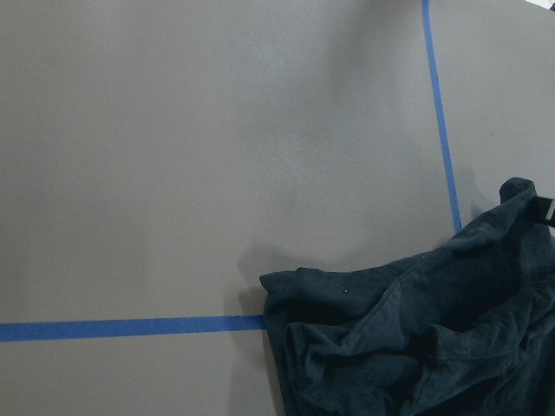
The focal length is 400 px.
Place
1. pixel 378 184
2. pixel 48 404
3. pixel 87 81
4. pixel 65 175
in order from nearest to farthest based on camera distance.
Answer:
pixel 48 404 < pixel 65 175 < pixel 87 81 < pixel 378 184

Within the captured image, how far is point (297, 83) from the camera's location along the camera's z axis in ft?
1.143

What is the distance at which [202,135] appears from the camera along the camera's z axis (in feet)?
0.988

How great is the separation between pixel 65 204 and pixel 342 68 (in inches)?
10.26

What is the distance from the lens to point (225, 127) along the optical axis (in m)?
0.310

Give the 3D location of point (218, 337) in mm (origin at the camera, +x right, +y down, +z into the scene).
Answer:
(-39, 85, 270)

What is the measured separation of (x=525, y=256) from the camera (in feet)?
1.194

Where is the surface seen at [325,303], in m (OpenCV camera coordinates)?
(0.034, 0.067, 0.291)

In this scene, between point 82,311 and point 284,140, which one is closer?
point 82,311

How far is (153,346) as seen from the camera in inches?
9.94

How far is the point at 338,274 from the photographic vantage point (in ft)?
1.018

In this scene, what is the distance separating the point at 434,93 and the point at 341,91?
4.51 inches

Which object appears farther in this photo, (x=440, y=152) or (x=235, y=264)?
(x=440, y=152)

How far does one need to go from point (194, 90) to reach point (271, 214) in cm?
11.1

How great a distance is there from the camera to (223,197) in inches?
11.63

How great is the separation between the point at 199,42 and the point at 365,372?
281mm

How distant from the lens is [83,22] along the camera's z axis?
28.7 cm

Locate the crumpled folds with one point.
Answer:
[416, 346]
